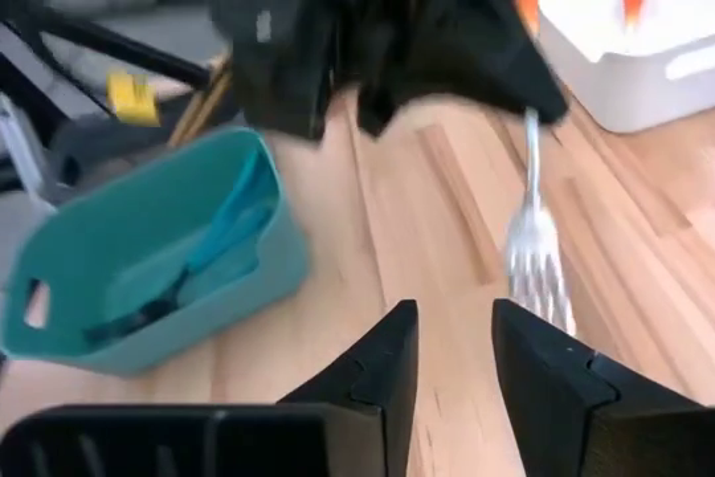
teleop check: sideways distance from claw to the white tray at (669, 60), in cm?
Answer:
Right: 17.6 cm
The white tray at (669, 60) - up or down from the gripper's centerline in the wrist image?
Answer:
Up
How far off is the teal tray at (80, 252) from whoever took this picture, in cm?
Answer:
Approx. 35.7 cm
How far must I translate sideways so my jaws align with the teal tray at (80, 252), in cm?
Answer:
Left: 29.8 cm
How much does the wrist need to advance for the fingertips to be even with the white tray at (669, 60), in cm?
Answer:
Approx. 25.1 cm
